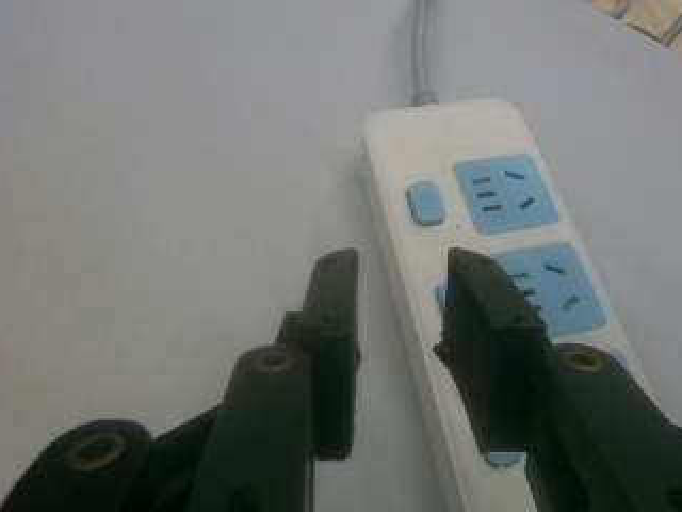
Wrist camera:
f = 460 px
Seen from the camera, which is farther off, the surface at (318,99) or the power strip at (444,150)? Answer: surface at (318,99)
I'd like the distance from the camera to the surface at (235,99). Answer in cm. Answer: 23.6
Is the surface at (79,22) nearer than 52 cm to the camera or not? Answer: yes
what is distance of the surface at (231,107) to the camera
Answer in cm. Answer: 23.3
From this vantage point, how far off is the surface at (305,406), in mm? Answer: 61
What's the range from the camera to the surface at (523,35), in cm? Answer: 26.2
